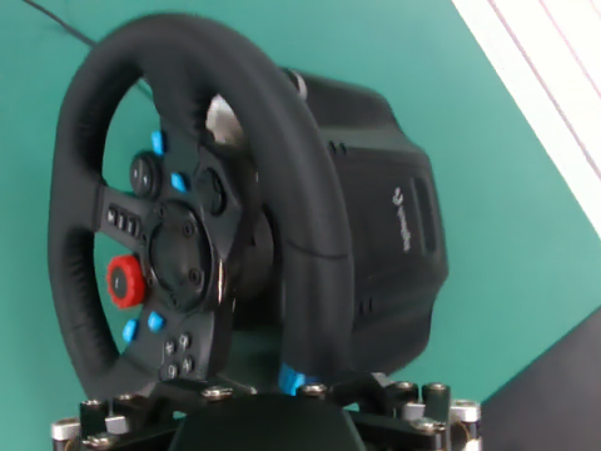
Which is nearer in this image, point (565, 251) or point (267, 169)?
point (267, 169)

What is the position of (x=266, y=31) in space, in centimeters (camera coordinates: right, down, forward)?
(-3.1, -17.6, 51.7)

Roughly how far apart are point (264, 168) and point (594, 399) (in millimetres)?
433

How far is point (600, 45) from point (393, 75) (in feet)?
0.641

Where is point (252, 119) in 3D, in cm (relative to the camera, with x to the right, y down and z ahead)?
(-2.1, -4.6, 24.8)

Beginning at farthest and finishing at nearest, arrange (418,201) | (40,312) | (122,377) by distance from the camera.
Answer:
(40,312) > (418,201) > (122,377)

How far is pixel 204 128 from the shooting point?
301mm

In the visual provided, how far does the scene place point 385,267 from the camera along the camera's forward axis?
39.0cm

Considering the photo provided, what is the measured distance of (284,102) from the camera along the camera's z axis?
246 millimetres

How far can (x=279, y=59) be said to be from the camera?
1.696 ft

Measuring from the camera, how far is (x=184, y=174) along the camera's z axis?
31.1 cm

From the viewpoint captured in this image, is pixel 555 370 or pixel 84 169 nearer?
pixel 84 169

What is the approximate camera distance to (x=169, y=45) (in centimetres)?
28.2

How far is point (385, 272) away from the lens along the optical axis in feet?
1.281

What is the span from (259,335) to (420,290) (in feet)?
0.469

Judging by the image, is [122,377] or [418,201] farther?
[418,201]

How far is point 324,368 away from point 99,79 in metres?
0.216

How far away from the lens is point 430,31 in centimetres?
52.7

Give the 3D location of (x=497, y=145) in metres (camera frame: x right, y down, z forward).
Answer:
(0.179, -0.072, 0.529)

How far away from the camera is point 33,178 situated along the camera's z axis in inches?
19.55

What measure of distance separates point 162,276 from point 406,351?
0.207 metres

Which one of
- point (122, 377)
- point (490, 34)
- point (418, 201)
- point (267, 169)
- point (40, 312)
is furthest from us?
point (490, 34)

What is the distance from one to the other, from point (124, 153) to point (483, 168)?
1.069 feet
